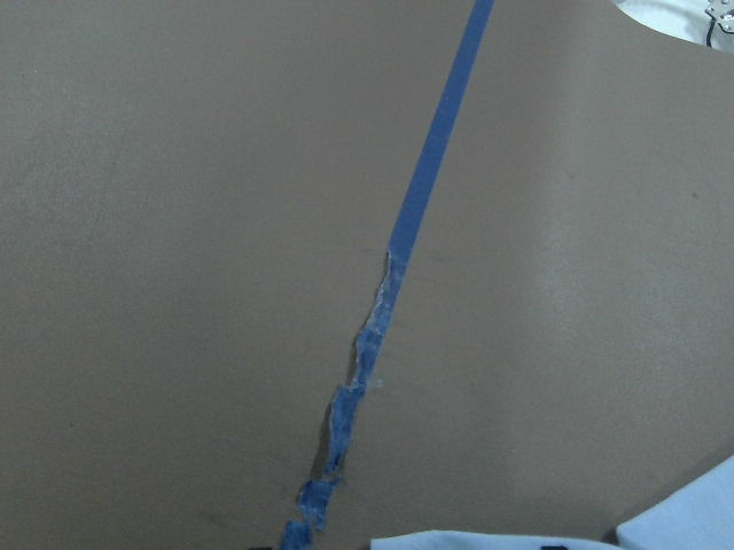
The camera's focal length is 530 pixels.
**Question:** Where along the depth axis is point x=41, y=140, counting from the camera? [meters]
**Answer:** 0.223

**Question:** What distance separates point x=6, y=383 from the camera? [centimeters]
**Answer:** 17.5

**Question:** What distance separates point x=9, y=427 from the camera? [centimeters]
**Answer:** 16.8

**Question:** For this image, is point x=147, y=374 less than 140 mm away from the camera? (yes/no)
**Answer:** No

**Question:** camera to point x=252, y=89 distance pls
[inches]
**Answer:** 9.8

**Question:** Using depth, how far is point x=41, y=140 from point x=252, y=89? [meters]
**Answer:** 0.092

